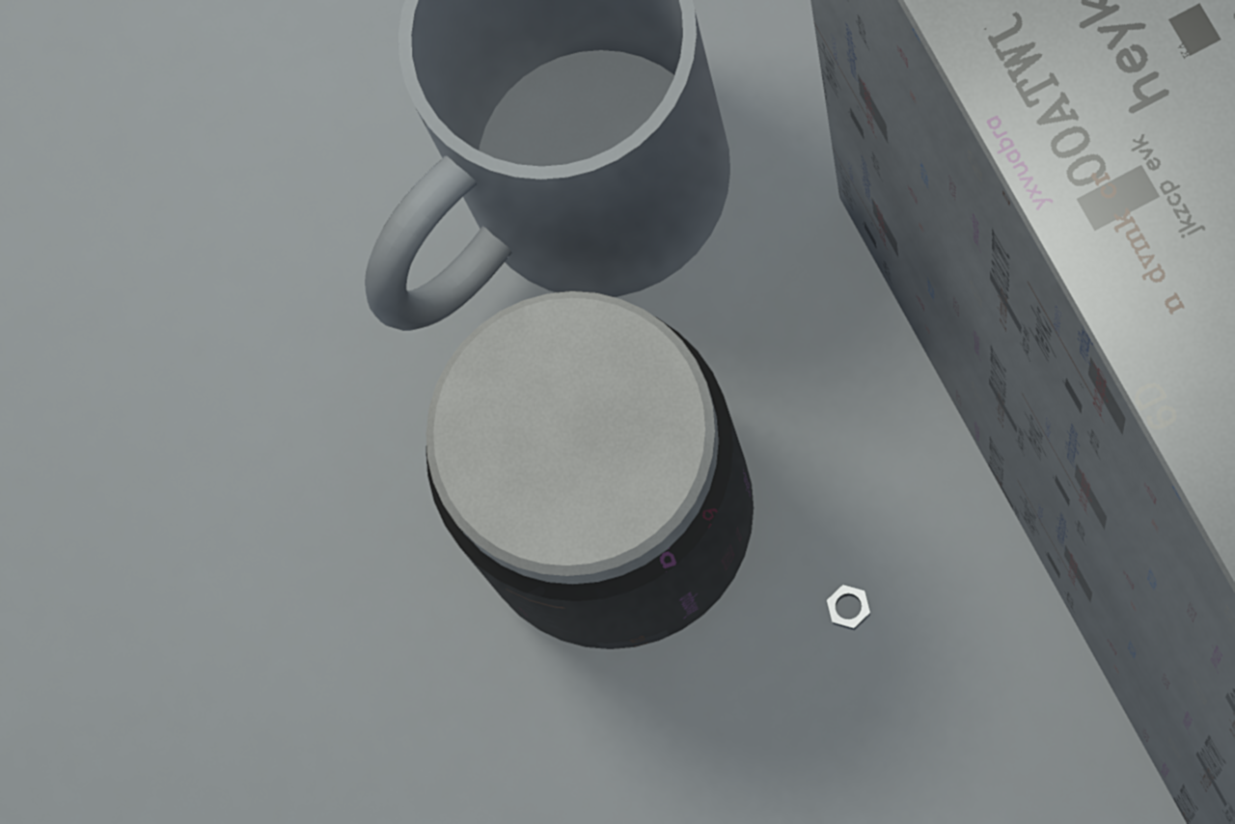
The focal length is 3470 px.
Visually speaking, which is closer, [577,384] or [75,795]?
[577,384]

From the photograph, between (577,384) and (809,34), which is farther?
(809,34)

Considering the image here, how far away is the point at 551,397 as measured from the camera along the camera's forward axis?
2.583 ft

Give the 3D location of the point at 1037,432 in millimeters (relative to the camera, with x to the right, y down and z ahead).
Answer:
(90, 4, 744)

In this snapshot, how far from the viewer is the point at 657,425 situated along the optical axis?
0.783m

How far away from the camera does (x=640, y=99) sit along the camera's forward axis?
35.53 inches

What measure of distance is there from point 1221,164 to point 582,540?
218mm

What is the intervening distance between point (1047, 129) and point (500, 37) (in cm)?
28.3

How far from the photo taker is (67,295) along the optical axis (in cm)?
91.1

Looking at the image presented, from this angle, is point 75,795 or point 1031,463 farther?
point 75,795

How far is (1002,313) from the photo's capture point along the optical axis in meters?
0.700

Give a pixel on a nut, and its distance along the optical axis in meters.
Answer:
[841,594], 0.868 meters

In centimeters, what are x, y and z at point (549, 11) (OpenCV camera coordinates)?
(-1.7, -10.1, 87.2)

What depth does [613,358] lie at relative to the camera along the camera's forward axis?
31.02 inches

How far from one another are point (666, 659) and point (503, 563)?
0.099 meters

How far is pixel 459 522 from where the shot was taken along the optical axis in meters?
0.785

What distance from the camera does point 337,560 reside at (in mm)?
889

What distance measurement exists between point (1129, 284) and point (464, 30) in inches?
11.10
